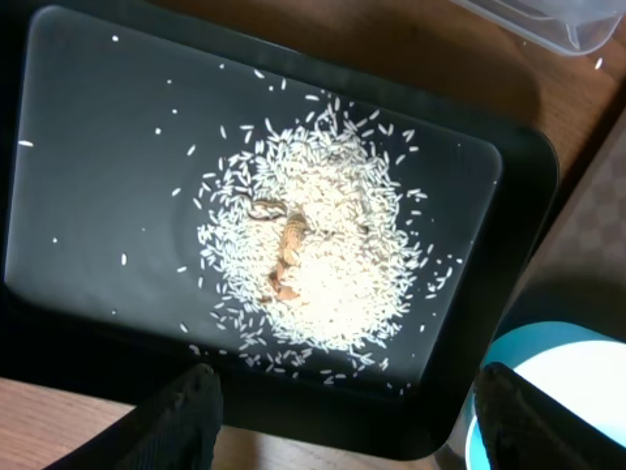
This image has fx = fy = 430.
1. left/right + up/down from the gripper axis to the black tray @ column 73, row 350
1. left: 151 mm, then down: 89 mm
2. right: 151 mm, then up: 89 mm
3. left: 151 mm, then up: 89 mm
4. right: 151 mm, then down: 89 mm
1
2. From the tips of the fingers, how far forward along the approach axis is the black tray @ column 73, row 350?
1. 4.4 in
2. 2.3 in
1
